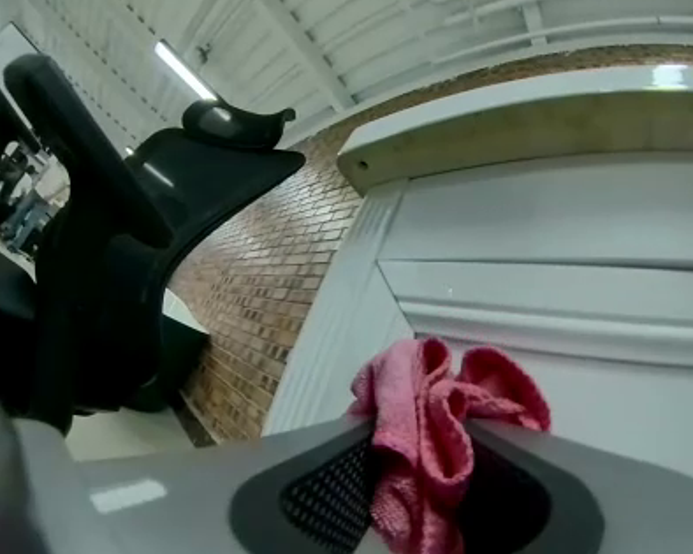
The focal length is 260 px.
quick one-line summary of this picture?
A wrist camera view of a gripper holding a pink cloth beside white panelled furniture, with a black office chair and a brick wall behind.
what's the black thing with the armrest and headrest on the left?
It's an office chair.
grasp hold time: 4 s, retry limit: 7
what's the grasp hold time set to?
The grasp hold time is 4 s.
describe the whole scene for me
A gripper is holding a crumpled pink cloth in front of a white panelled piece of furniture with an overhanging top. A black office chair stands on the left, with a brick wall behind it. Overhead is a white ceiling with beams and strip lights.
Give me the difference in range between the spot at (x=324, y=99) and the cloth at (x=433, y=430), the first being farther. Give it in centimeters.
233.2
